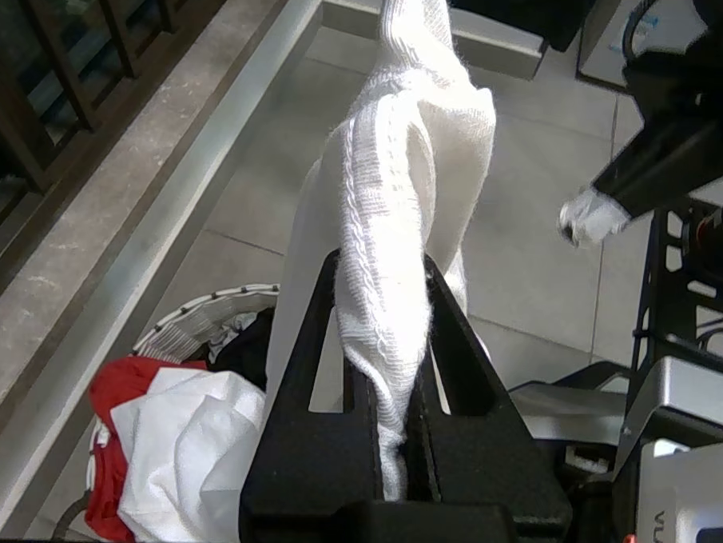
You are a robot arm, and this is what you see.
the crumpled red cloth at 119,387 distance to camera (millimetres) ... 535
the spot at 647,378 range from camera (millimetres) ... 524
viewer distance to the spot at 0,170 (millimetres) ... 697
